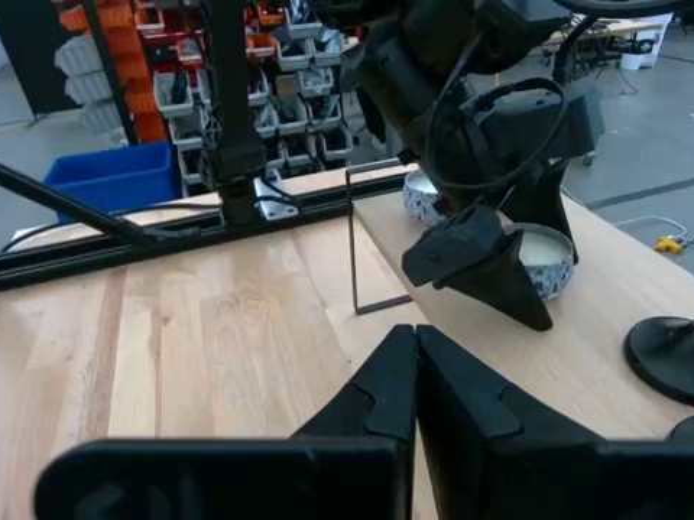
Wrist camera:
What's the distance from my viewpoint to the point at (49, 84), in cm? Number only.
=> 444.1
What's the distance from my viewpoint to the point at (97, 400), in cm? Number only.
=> 47.3
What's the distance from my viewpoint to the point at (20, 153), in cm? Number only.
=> 357.7
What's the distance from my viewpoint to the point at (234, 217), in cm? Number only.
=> 70.9
